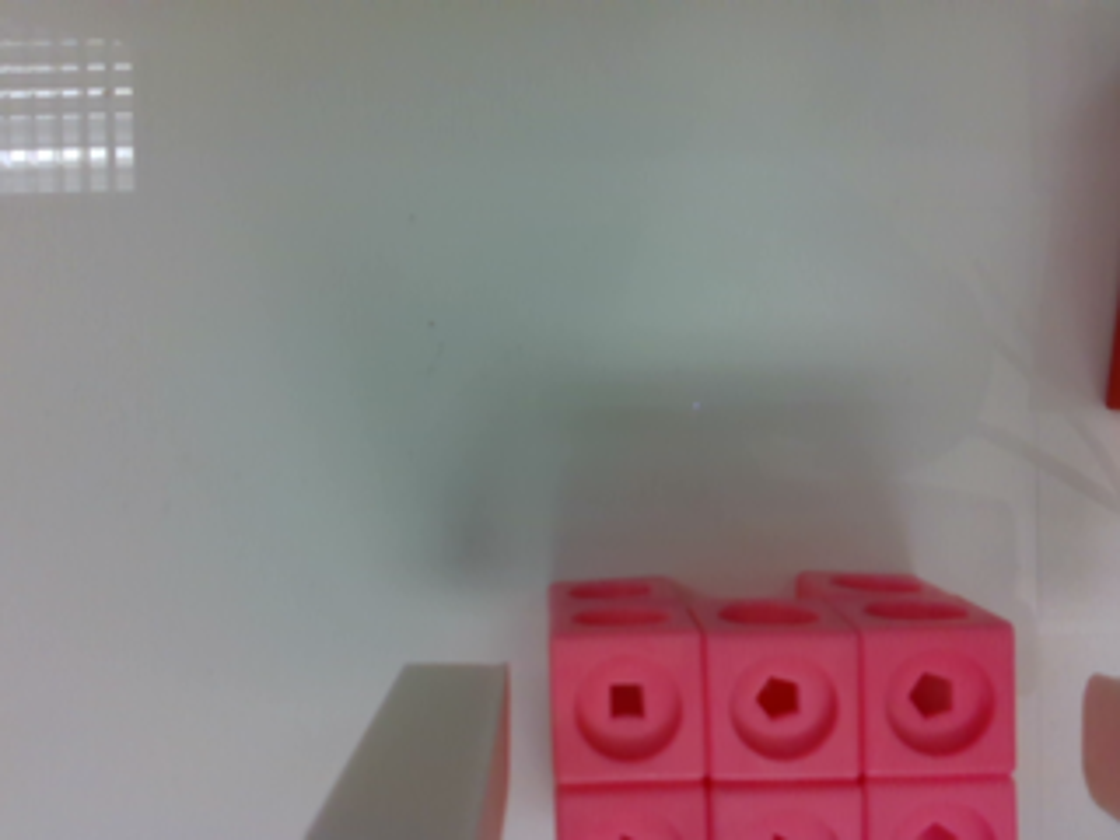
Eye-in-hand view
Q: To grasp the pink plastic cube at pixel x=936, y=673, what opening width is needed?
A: I'd say 0.7 inches.
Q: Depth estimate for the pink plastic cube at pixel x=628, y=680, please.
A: That's 5.4 inches.
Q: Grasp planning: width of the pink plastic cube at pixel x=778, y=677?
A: I'd put it at 0.7 inches.
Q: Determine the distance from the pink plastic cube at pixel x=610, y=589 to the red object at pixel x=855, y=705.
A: Straight line: 1.7 inches.
